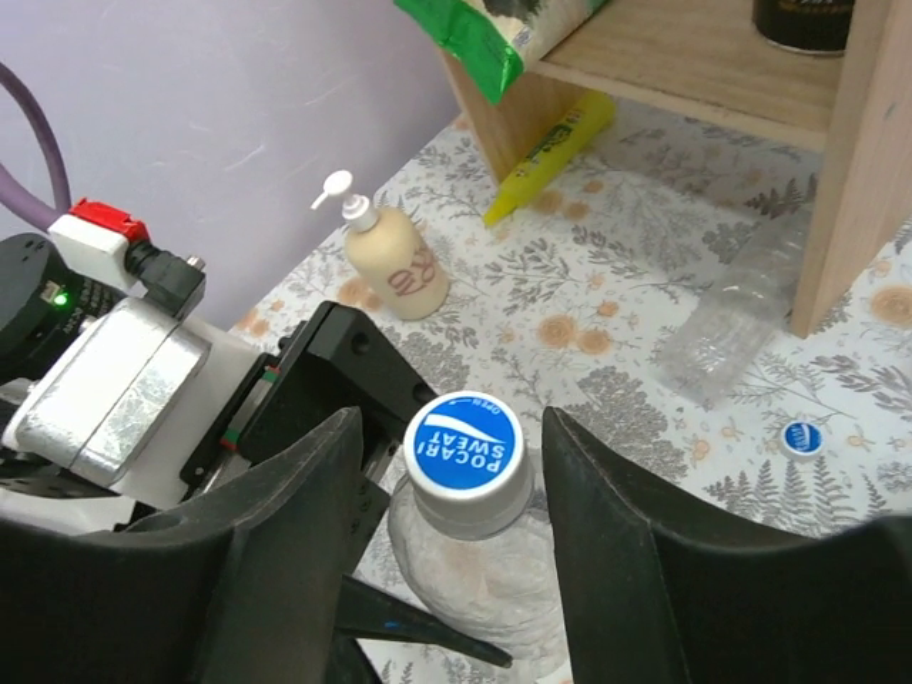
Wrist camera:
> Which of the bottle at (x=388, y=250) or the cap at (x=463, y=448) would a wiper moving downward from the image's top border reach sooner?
the bottle
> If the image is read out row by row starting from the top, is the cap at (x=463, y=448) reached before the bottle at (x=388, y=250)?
no
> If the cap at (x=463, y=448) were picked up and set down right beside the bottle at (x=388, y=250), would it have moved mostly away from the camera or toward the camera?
away from the camera
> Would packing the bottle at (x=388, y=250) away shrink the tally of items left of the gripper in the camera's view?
yes
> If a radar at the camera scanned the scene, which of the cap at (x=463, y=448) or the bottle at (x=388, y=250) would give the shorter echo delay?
the cap
